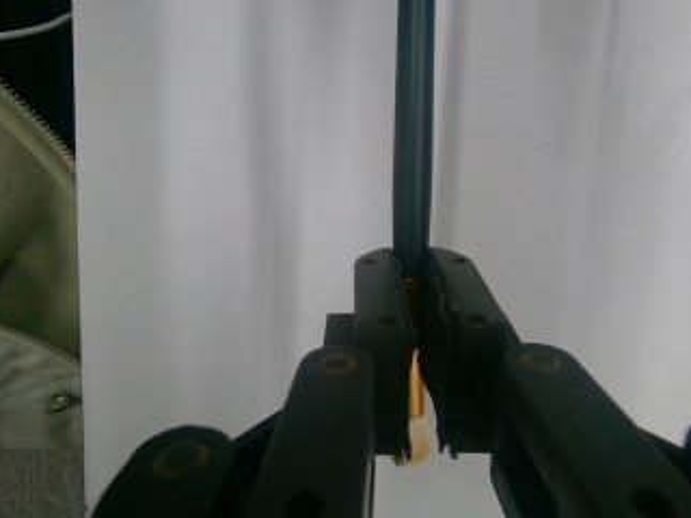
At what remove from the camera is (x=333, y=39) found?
0.170 metres

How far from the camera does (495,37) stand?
170 mm

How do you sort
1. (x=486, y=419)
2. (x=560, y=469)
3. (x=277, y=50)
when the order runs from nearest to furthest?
1. (x=560, y=469)
2. (x=486, y=419)
3. (x=277, y=50)

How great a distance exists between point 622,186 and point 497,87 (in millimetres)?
64

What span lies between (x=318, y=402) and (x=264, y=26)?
150 mm

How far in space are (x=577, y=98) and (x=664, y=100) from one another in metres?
0.035

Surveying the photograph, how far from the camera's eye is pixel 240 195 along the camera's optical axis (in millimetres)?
178

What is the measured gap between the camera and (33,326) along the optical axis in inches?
9.62

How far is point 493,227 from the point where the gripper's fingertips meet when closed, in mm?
84

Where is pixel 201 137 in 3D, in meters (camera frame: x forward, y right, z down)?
(0.174, -0.052, -0.045)

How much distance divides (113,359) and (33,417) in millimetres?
113

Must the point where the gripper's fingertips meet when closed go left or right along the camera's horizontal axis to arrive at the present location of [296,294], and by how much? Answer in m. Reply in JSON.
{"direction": "left", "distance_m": 0.033}

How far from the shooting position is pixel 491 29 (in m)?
0.170

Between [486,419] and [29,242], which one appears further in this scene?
[29,242]

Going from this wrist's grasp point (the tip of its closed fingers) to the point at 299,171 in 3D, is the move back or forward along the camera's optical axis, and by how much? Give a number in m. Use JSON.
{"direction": "forward", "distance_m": 0.065}

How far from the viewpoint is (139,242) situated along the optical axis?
0.590 feet

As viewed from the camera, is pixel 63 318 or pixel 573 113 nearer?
pixel 573 113

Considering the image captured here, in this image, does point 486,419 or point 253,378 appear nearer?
point 486,419

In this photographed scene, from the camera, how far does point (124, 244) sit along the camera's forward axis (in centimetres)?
18.0

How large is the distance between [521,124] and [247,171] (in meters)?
0.105

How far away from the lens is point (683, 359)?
0.624 ft

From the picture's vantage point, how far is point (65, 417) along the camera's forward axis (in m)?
0.262

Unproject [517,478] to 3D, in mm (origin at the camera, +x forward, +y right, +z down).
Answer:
(64, 24, 31)

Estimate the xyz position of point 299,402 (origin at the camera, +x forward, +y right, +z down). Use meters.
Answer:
(0.061, -0.006, 0.019)

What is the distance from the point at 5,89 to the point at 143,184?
77 mm

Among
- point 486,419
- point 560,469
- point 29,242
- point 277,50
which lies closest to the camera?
point 560,469

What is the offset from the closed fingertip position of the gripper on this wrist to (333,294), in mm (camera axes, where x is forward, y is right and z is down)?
(73, -19, 7)
